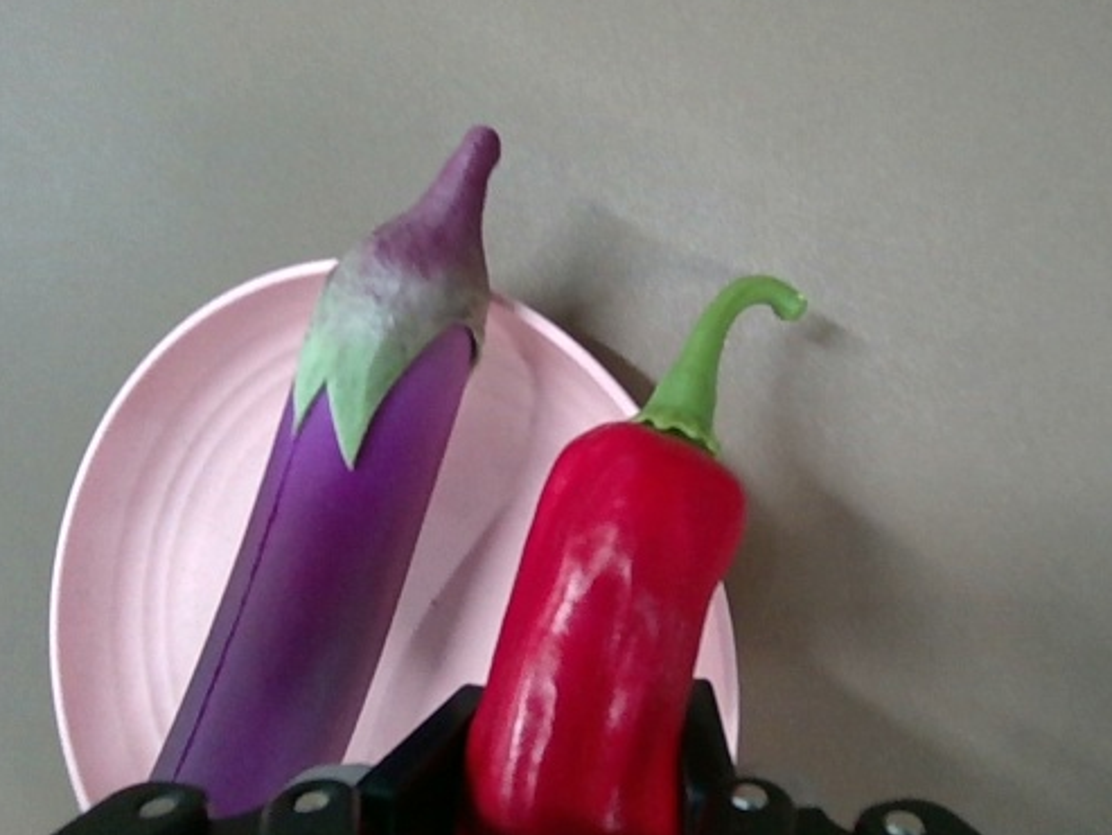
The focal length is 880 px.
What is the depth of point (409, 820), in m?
0.12
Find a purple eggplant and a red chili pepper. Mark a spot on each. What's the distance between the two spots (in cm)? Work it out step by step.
Purple eggplant: at (334, 558), depth: about 18.1 cm
Red chili pepper: at (603, 605), depth: about 12.7 cm
Gap in the image plane: about 5.8 cm
Depth gap = 18.1 - 12.7 = 5.4 cm
Total distance = sqrt(gap in the image plane^2 + depth gap^2) = sqrt(5.8^2 + 5.4^2) = 7.9 cm
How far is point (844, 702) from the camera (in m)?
0.20
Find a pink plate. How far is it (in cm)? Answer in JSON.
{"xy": [143, 535], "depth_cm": 25.0}
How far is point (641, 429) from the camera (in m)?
0.14
